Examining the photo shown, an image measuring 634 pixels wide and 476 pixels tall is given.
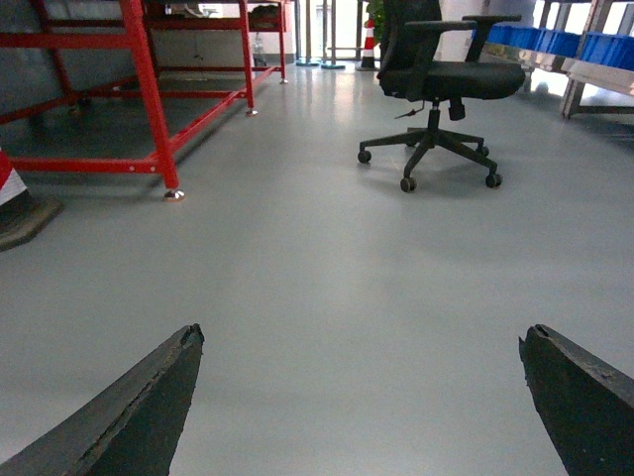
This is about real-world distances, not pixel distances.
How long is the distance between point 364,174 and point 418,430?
1267 mm

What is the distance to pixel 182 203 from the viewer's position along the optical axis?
151.7cm

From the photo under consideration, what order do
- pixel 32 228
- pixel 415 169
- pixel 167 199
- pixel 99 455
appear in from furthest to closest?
1. pixel 415 169
2. pixel 167 199
3. pixel 32 228
4. pixel 99 455

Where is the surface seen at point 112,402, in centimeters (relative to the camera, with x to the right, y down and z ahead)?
(-4.0, 2.9, 7.4)

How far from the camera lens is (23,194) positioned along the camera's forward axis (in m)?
1.368

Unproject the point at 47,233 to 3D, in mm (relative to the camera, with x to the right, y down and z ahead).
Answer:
(-927, -44, 1322)

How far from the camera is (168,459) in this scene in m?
0.088

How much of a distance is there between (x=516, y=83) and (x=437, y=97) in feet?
0.987

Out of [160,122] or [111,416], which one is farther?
[160,122]

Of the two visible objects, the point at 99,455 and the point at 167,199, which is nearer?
the point at 99,455

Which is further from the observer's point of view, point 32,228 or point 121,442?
point 32,228

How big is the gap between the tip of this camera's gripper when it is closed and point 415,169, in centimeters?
184.0

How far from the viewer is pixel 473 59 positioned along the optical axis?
1834 mm

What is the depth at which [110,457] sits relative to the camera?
69mm

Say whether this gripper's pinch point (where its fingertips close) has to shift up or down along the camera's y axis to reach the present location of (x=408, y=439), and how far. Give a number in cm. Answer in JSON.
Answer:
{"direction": "down", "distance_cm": 32.0}

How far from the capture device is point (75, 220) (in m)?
1.401

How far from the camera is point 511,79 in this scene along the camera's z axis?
1.504 meters

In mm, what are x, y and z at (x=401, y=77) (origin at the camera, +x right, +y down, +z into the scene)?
(304, -658, 1539)

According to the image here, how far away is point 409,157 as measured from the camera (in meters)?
2.004

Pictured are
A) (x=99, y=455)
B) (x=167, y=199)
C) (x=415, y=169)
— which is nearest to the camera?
(x=99, y=455)

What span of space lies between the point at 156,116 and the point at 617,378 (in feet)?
5.034

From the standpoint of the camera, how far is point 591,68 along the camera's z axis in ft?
7.290

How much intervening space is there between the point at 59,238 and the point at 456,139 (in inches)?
65.61

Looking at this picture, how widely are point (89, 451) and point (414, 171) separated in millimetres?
1872

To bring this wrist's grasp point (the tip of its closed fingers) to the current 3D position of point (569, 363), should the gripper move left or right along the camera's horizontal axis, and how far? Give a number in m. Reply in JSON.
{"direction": "right", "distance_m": 0.041}

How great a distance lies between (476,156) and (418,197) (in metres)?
0.363

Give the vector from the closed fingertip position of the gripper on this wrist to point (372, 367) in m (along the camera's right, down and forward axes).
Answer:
(0.095, 0.233, 0.738)
